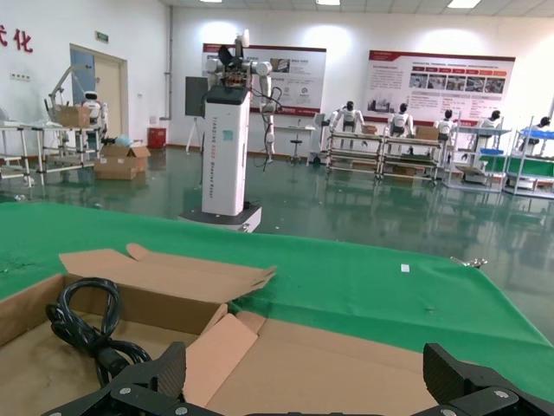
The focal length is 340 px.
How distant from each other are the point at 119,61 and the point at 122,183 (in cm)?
279.5

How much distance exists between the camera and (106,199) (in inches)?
149.92

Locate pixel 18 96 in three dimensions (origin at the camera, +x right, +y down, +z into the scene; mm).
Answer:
(-3592, -1564, 4626)

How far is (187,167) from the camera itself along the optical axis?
5755 mm

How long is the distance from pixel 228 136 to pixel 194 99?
4020mm

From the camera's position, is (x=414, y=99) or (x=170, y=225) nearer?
(x=170, y=225)

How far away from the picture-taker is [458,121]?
19.890 ft

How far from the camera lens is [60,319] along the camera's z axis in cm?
38.4

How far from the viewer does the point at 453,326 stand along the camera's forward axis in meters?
0.502

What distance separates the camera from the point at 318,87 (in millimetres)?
6383

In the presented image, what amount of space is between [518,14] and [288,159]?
14.926ft

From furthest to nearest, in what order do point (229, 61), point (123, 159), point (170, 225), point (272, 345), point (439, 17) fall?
point (439, 17) > point (123, 159) > point (229, 61) > point (170, 225) > point (272, 345)

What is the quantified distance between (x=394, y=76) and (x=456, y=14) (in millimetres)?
1384

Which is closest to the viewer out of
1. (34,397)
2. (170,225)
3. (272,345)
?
(34,397)

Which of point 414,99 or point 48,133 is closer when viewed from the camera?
point 48,133

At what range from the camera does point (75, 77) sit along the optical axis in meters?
5.233

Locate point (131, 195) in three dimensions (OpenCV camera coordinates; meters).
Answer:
(-1.758, -0.174, 4.024)

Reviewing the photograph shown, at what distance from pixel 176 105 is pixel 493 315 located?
737.2cm

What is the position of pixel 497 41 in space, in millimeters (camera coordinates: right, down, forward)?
(3739, -2889, 5737)

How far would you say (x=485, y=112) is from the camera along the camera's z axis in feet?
19.620

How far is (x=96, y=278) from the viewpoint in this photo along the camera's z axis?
0.449m

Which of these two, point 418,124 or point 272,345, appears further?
point 418,124

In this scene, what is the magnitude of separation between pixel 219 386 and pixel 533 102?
7311 mm
